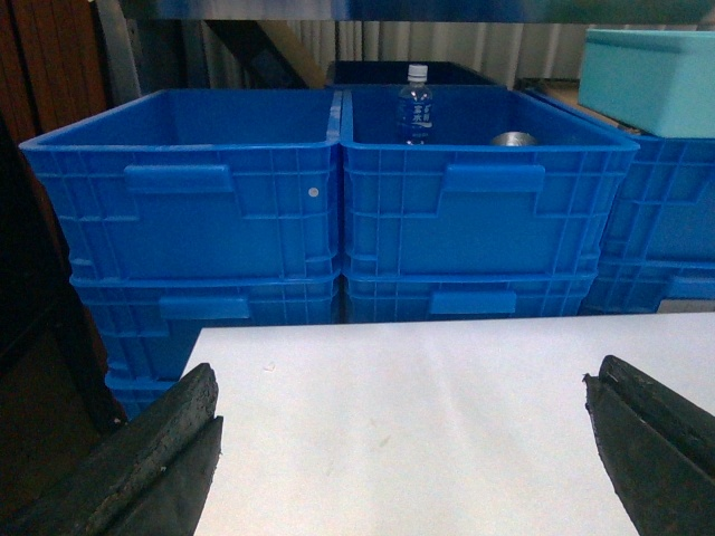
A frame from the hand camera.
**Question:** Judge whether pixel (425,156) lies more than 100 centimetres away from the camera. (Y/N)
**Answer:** N

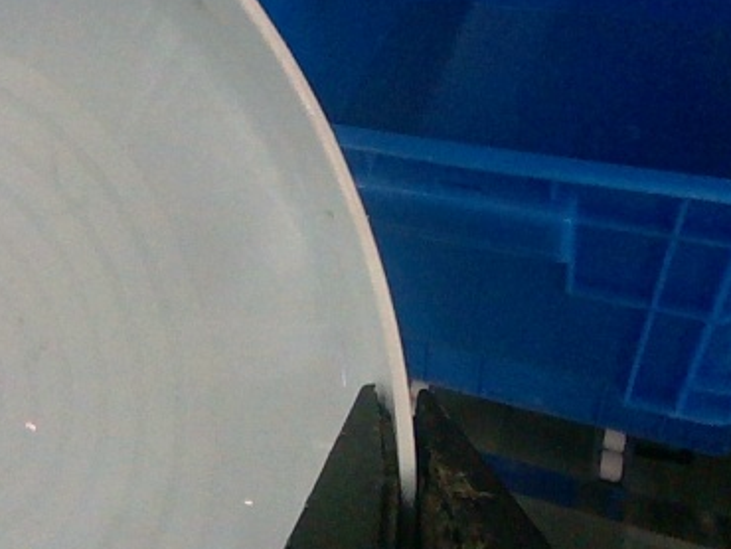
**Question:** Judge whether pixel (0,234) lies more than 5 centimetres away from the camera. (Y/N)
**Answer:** Y

